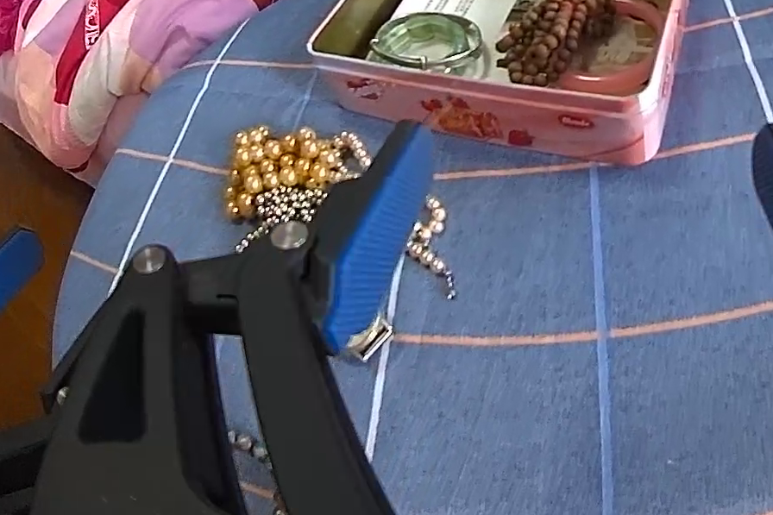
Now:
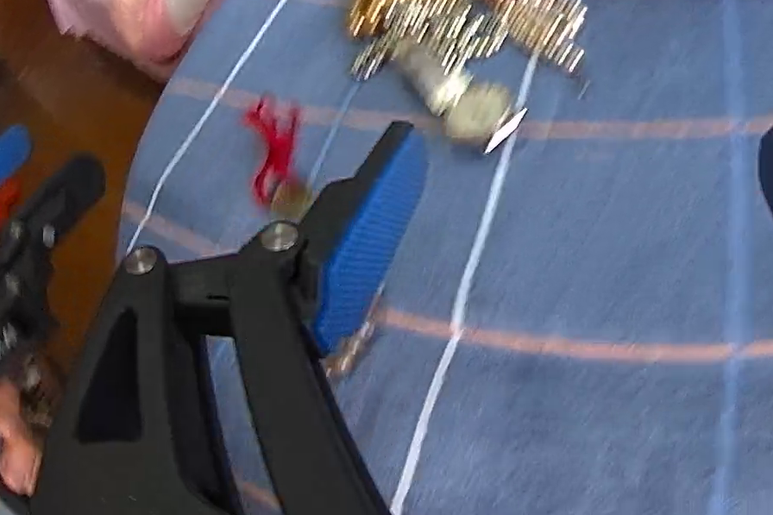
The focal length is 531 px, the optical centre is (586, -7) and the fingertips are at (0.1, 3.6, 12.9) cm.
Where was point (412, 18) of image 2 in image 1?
[284, 206]
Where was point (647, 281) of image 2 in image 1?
[525, 484]
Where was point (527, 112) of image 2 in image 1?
[397, 323]
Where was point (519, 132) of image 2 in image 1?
[394, 338]
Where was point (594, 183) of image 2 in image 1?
[468, 391]
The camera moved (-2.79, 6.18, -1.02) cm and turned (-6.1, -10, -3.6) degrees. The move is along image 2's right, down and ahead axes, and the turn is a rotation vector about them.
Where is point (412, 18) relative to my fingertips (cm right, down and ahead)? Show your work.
In image 1: (284, 206)
Lens distortion: too large to triangulate
Depth by eye ≈ 26.2 cm
Right of the camera ≈ -8.9 cm
Down from the camera ≈ 1.3 cm
From the fingertips = (right, down, depth) − fingertips = (-8.9, 1.3, 26.2) − (0.1, 3.6, 12.9) = (-9.0, -2.3, 13.3) cm
Between the fingers? no
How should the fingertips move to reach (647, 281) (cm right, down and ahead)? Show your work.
In image 1: (525, 484)
Lens distortion: too large to triangulate
Depth by eye ≈ 15.4 cm
Right of the camera ≈ 2.0 cm
Down from the camera ≈ 9.4 cm
From the fingertips = (right, down, depth) − fingertips = (2.0, 9.4, 15.4) − (0.1, 3.6, 12.9) = (1.9, 5.8, 2.5) cm
Between the fingers? no
